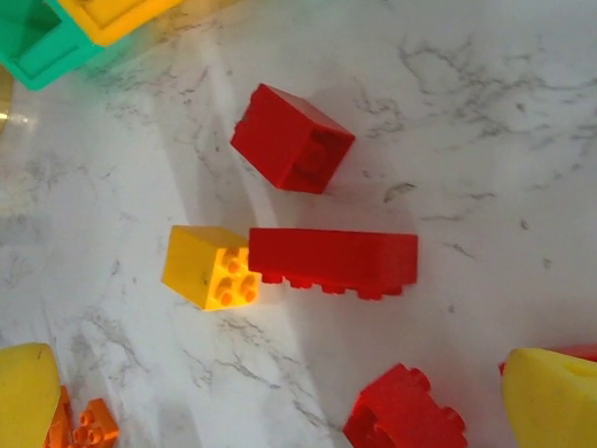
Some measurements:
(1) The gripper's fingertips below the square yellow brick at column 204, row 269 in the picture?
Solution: Yes.
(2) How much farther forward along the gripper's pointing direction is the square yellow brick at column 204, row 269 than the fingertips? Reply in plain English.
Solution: Moving straight along its axis, the tool tip reaches the level of the square yellow brick at column 204, row 269 after 11.0cm.
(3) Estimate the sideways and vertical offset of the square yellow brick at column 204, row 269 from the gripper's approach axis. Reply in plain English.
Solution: The sideways and vertical offset from the gripper's axis to the square yellow brick at column 204, row 269 is 3.6cm to the left and 4.9cm down.
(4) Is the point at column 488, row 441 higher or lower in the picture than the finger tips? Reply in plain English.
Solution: In the picture, the point at column 488, row 441 appears lower than the finger tips.
